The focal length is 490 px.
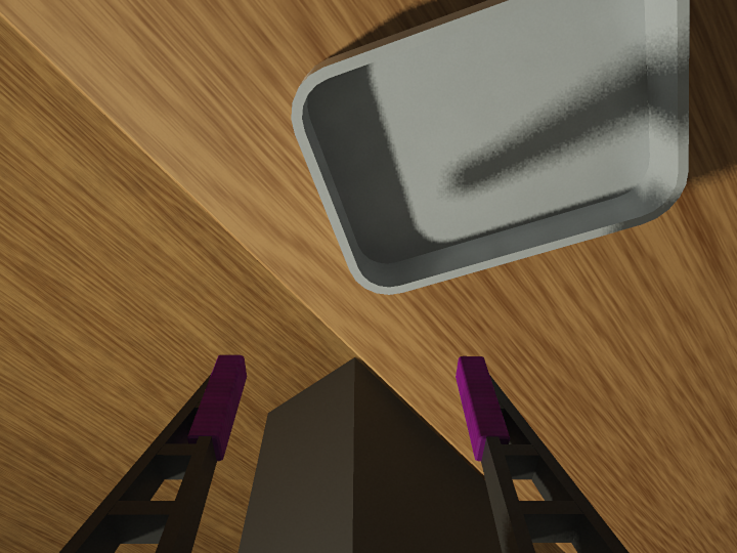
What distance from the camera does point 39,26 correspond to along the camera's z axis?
159 mm

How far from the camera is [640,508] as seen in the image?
0.294 meters

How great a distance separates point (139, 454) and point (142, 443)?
5.0 centimetres

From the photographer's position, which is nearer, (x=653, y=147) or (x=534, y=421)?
(x=653, y=147)

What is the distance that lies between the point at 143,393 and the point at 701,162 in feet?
4.811

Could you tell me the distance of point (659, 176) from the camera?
17.6 cm

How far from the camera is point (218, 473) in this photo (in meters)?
1.558

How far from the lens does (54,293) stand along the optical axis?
120.9cm

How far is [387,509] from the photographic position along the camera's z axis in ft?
3.380

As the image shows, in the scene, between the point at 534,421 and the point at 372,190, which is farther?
the point at 534,421

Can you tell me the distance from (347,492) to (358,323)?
861mm

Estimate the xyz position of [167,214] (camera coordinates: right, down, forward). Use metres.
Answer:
(-0.457, -0.141, 1.108)

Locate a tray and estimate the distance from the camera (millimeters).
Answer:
(497, 134), 176 millimeters

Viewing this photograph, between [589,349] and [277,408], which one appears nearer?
[589,349]

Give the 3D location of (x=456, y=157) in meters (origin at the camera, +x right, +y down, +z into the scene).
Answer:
(0.032, -0.044, 0.180)

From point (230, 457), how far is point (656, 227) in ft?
5.065

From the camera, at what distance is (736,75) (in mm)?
170

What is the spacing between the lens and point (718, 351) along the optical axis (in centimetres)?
23.3
